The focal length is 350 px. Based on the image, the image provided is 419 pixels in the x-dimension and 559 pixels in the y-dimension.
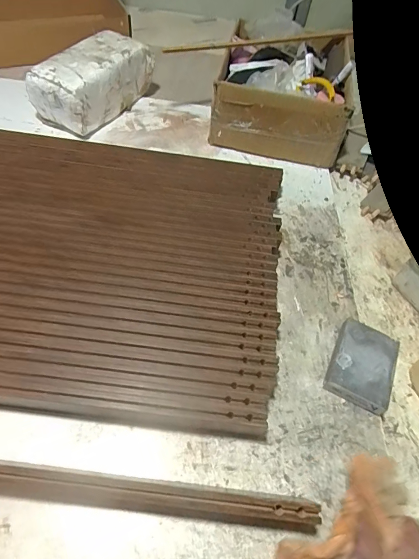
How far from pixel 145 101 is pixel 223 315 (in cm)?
56.8

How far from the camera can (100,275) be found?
433mm

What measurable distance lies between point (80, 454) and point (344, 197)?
0.60 metres

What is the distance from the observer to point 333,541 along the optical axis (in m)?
0.29

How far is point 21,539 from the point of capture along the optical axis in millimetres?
311

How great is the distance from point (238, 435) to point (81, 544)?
17.4cm

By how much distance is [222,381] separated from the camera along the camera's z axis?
1.214 ft

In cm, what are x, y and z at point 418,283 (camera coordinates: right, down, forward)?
(30.2, 0.6, 50.6)

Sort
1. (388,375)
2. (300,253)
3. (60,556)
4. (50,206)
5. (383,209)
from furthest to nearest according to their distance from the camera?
(383,209) → (300,253) → (50,206) → (388,375) → (60,556)

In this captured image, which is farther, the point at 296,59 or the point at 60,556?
the point at 296,59

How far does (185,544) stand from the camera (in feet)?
1.05

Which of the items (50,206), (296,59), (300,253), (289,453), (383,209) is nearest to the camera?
(289,453)

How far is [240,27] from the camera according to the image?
2.403 feet

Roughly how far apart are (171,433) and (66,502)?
11.3 cm

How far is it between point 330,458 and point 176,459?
165 mm

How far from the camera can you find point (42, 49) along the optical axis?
0.81 metres

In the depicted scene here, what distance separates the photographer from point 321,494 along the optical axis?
0.36 metres

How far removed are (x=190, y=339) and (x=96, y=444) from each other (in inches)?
5.70

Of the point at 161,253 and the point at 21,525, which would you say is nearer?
the point at 21,525

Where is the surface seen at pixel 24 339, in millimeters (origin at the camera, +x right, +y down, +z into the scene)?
(-202, 65, 377)

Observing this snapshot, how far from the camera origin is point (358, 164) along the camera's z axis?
67.5 cm

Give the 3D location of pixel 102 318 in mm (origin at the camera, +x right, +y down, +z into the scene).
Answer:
(-123, 45, 398)
